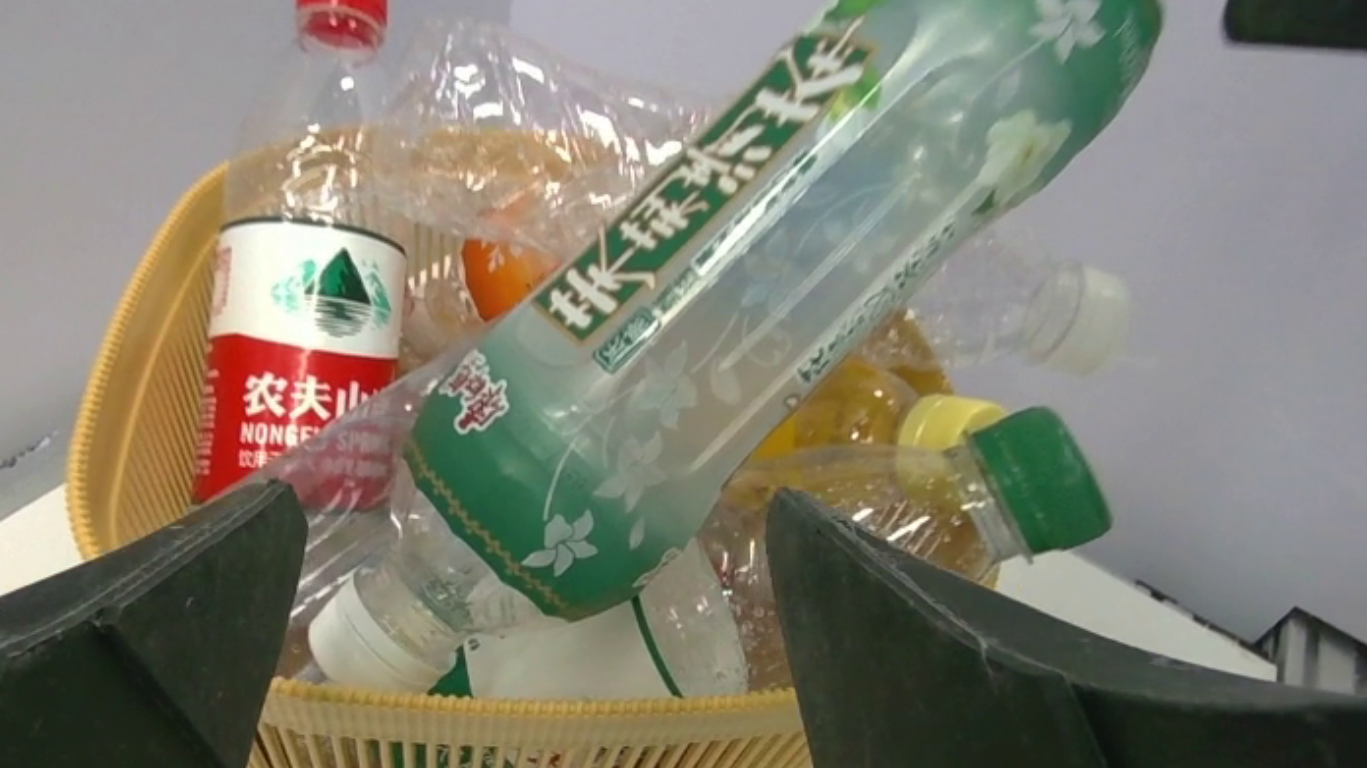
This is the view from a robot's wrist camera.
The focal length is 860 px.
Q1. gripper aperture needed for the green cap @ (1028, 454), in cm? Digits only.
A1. 1.9

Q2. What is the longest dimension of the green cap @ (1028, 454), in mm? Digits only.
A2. 31

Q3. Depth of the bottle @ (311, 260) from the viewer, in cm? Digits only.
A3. 26.7

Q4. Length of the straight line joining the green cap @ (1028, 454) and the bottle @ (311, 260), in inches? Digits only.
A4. 8.1

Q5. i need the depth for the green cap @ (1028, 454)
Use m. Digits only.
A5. 0.187

